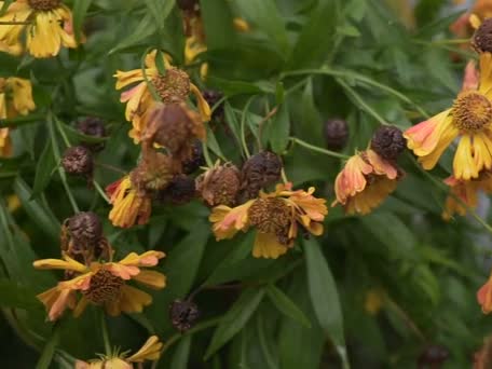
the brown cone of flower @ (259, 173) size along longest axis: 0.018 metres
the flower center @ (271, 216) camera depth: 0.500 metres
the thin stem @ (317, 148) width estimate: 0.002 metres
